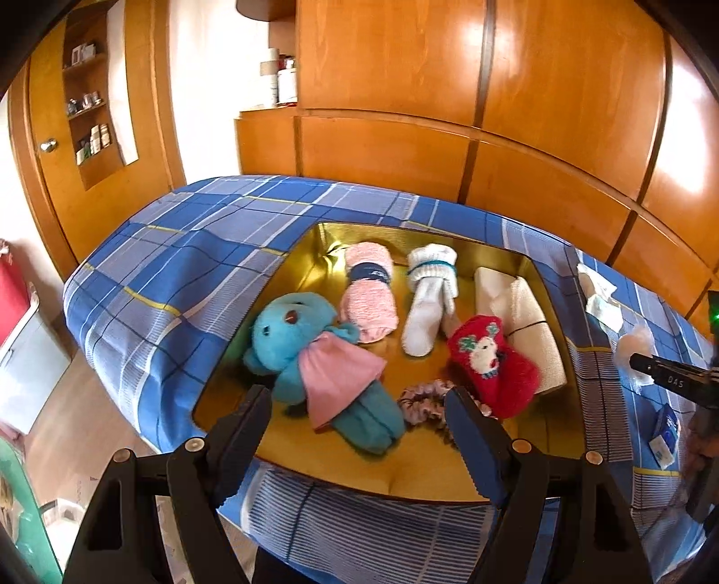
Give a pixel on the pink scrunchie, and its distance along the optical axis in inches.
(425, 400), 7.8 inches
Give a pixel on a gold-lined box, and its distance along the optical axis in inches.
(310, 458), 7.2 inches
How far off is the folded cream cloth from whoever took this picture? Tell me briefly.
Roughly 8.2 inches from the viewpoint.
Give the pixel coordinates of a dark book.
This photo doesn't show any dark book.
